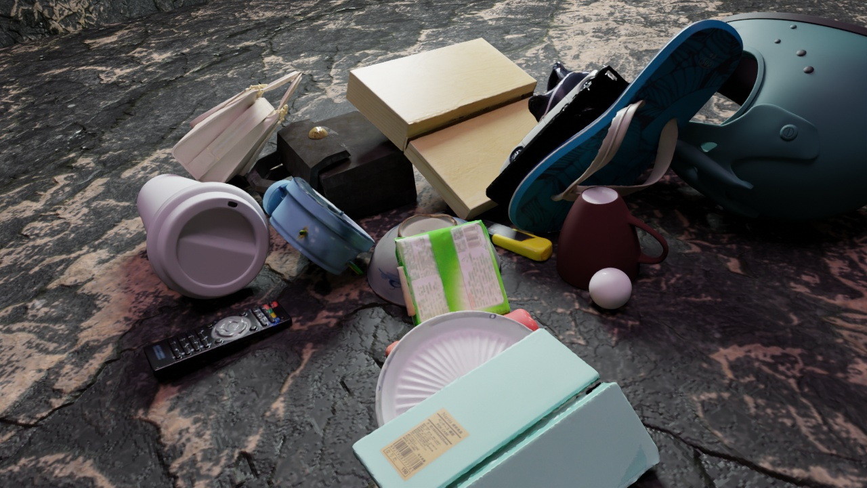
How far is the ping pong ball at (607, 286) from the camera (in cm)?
60.6
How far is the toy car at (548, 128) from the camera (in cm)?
71.5
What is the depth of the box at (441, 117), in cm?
83.9
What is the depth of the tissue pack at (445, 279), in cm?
61.7
